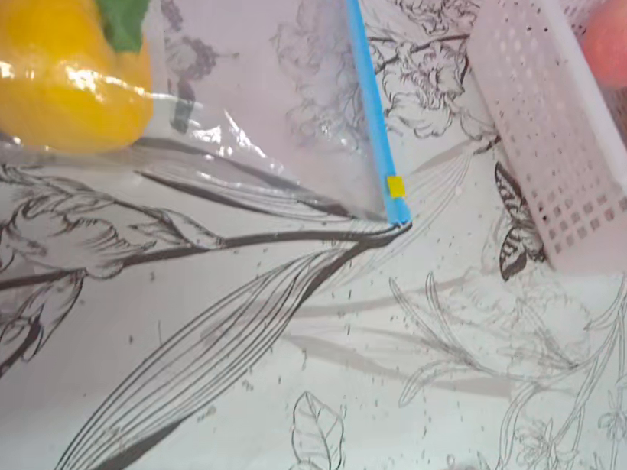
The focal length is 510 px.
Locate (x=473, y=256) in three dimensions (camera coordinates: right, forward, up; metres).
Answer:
(0.111, 0.341, -0.014)

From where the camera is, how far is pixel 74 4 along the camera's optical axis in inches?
9.05

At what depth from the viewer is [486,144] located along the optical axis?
1.279 ft

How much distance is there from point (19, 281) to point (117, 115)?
8.1cm

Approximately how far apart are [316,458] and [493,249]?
186mm

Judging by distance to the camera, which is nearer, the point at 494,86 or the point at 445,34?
the point at 494,86

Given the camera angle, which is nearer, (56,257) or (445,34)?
(56,257)

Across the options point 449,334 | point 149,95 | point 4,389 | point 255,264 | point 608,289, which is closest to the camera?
point 4,389

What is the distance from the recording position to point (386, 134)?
34.1cm

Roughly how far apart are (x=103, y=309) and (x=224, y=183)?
3.50 inches

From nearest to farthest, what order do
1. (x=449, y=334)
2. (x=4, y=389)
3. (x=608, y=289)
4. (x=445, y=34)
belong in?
(x=4, y=389), (x=449, y=334), (x=608, y=289), (x=445, y=34)

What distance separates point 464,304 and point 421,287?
0.108ft

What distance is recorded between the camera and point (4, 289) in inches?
9.60

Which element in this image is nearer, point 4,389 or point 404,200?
point 4,389

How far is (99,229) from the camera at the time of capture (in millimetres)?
267

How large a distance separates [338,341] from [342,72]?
0.178 m

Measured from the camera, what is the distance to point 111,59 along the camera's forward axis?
0.236m

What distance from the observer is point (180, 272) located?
271mm

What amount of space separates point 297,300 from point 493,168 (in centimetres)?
19.3

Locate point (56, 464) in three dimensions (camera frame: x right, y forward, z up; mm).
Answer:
(-104, 223, -90)

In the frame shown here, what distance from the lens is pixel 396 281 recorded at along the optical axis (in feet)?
1.025

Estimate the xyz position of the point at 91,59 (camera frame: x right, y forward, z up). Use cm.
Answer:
(-8.6, 23.1, 6.4)

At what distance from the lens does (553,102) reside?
31.5cm
